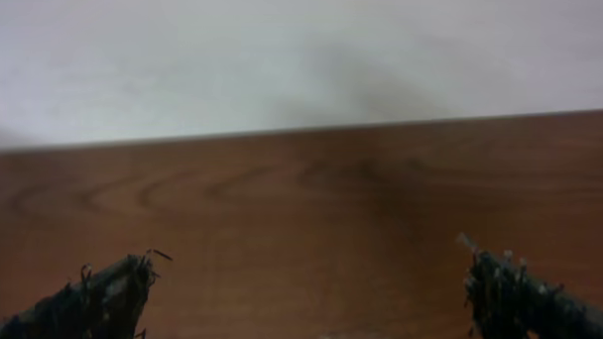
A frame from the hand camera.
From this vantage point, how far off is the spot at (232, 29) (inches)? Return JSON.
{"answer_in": 14.4}
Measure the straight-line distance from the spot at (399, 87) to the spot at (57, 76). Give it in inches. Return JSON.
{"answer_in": 18.0}
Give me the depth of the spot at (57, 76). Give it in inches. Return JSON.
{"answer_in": 16.2}
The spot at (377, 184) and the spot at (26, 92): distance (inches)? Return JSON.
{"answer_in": 19.8}
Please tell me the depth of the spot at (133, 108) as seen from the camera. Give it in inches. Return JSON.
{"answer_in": 18.5}
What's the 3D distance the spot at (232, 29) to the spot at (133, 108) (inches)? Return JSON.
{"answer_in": 8.3}
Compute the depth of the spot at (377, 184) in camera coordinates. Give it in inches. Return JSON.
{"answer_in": 18.6}
